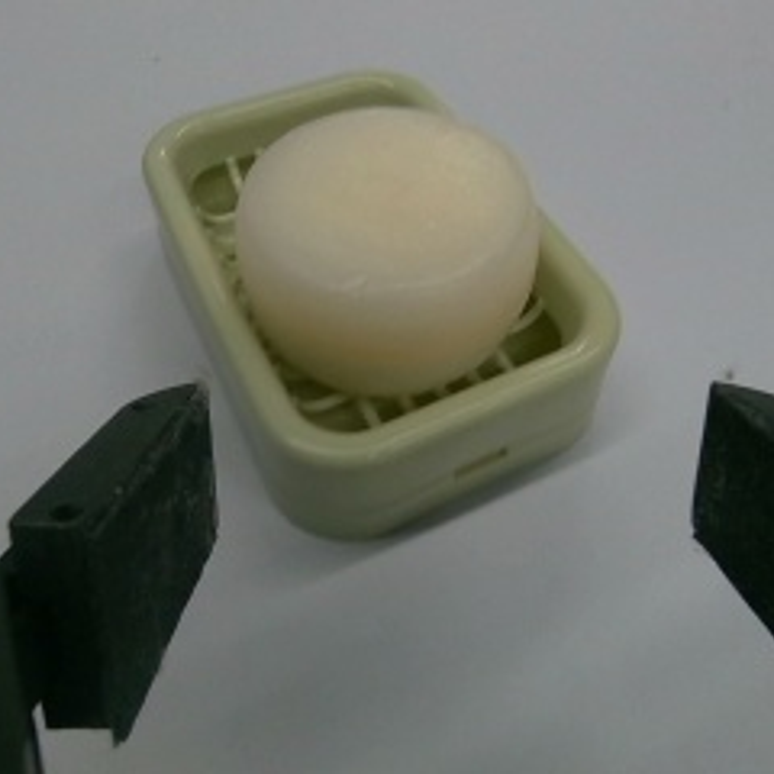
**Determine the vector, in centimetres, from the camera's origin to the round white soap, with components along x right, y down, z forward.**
(0.2, -3.7, 14.3)

